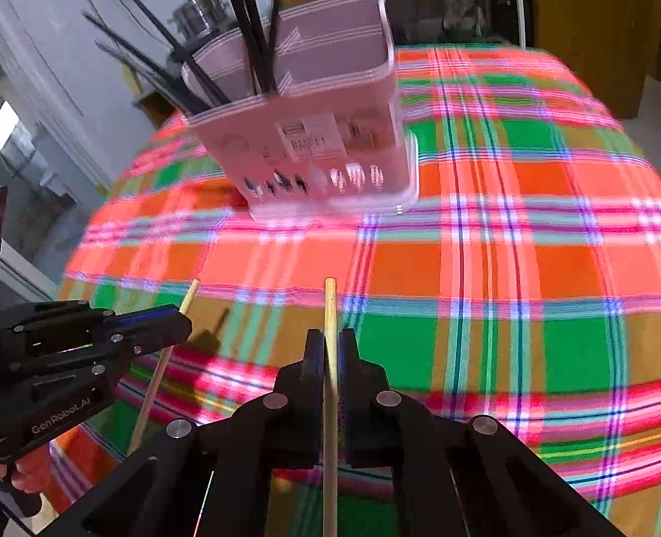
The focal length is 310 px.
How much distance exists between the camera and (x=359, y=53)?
0.16 meters

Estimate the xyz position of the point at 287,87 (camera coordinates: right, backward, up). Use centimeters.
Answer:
(-2.9, -18.3, 12.2)

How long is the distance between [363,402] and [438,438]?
2.5cm

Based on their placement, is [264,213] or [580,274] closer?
[580,274]

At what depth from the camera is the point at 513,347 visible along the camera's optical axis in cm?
14.6

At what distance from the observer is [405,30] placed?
1.14m

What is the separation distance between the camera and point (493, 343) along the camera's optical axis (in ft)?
0.50

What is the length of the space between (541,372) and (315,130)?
0.627 feet

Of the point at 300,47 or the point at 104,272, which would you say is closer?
the point at 300,47

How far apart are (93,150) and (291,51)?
4.415 feet

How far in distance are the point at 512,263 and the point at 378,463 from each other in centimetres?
15.3

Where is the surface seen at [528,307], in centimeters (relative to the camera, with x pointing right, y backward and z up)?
(11.5, -15.3, -2.3)

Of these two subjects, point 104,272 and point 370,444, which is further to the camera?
point 104,272

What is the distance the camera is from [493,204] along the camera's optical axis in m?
0.20

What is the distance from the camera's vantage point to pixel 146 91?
1096 millimetres

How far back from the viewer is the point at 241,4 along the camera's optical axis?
103 mm

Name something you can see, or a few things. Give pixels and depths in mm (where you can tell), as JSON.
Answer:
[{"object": "pink utensil basket", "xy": [319, 124], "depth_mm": 171}, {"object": "wooden door", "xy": [591, 8]}]

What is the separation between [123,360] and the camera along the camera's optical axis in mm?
123
